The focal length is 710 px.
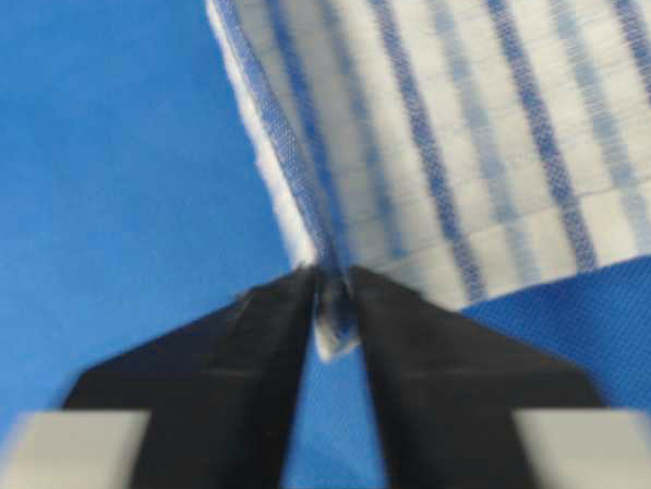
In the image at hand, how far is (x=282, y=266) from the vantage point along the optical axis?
7.59 inches

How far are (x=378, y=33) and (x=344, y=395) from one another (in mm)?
101

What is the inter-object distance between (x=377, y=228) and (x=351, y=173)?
0.017m

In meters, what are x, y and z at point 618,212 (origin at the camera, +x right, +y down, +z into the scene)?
(0.077, -0.008, 0.186)

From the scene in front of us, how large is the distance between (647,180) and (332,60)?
0.090 meters

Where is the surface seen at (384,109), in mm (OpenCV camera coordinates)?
(16, -37, 195)

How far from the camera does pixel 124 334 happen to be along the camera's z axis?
0.206 metres

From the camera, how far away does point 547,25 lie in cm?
19.2

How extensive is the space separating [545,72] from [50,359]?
6.49 inches

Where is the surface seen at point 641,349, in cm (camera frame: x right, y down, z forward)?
(8.1, 2.7, 18.0)

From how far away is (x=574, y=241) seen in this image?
188 mm

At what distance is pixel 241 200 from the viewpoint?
0.641ft

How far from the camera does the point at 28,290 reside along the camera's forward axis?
0.704ft

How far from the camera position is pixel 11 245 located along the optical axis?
8.49 inches

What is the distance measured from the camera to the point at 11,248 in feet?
0.708

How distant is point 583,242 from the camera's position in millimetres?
188

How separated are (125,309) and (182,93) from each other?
64mm

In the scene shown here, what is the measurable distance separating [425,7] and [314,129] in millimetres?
45
